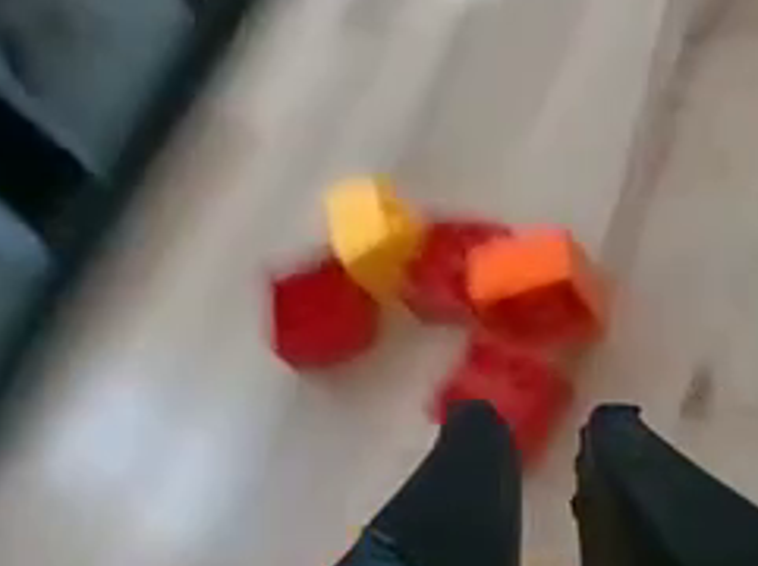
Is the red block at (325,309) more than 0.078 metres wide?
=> no
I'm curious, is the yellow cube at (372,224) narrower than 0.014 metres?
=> no
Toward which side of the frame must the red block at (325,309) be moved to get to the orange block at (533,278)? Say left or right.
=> right
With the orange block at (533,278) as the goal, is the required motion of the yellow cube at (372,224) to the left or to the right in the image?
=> right
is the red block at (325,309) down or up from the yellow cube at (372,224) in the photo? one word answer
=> down
